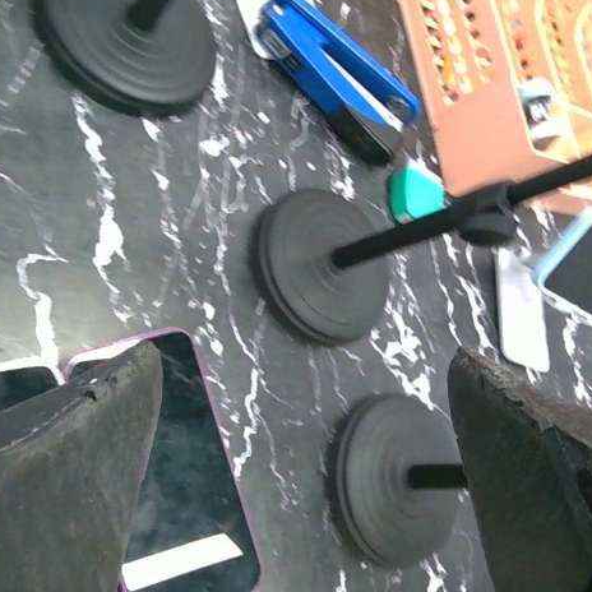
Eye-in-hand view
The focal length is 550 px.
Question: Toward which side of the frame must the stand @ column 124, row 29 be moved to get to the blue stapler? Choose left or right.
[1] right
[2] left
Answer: [1] right

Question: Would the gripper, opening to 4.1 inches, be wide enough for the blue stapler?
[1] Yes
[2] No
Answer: [1] Yes

